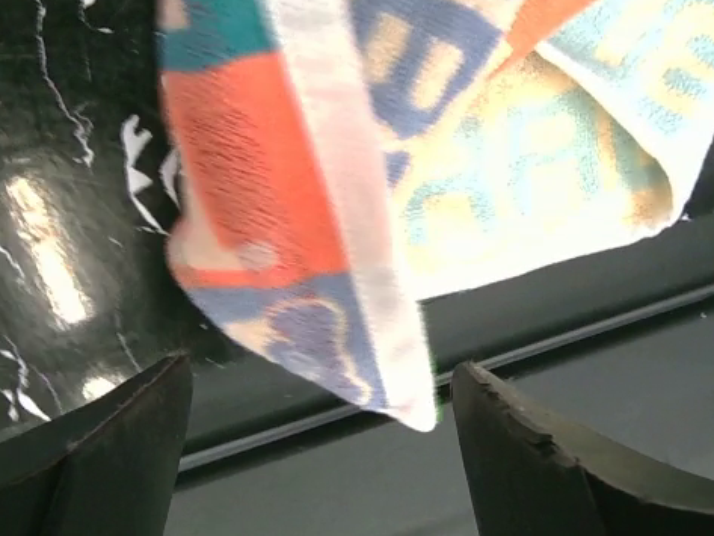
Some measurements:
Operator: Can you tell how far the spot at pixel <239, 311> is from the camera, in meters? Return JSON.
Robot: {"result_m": 0.162}
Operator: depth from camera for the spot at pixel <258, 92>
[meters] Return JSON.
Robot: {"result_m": 0.127}
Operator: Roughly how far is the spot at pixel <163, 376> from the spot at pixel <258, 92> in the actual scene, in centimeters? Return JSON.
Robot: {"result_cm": 6.5}
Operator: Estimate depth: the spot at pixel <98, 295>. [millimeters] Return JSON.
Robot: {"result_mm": 184}
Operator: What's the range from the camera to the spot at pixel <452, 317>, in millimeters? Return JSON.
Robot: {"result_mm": 217}
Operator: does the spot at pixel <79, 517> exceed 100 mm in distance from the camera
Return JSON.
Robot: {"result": false}
